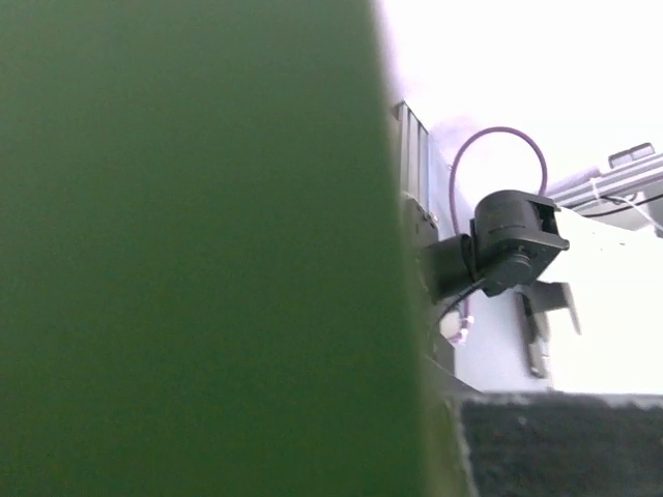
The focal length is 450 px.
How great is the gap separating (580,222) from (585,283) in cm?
6.0

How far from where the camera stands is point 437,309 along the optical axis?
491mm

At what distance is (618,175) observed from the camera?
0.70 m

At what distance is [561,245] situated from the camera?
39.5 centimetres

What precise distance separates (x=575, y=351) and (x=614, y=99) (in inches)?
22.13

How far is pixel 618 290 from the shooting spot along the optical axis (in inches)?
16.94

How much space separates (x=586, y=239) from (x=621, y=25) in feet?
1.04

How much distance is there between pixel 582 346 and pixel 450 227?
53.7cm

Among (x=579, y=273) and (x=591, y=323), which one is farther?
(x=591, y=323)

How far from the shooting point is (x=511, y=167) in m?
0.73

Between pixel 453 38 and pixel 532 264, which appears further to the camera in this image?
pixel 453 38

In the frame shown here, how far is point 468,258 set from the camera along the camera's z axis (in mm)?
450

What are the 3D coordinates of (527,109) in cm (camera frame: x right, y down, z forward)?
(28.8, -20.4, 64.3)

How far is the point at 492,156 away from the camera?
71.6cm

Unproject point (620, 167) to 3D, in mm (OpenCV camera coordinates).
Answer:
(461, -130, 693)

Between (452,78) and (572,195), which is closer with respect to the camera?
(452,78)

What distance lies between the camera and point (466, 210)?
73.7cm
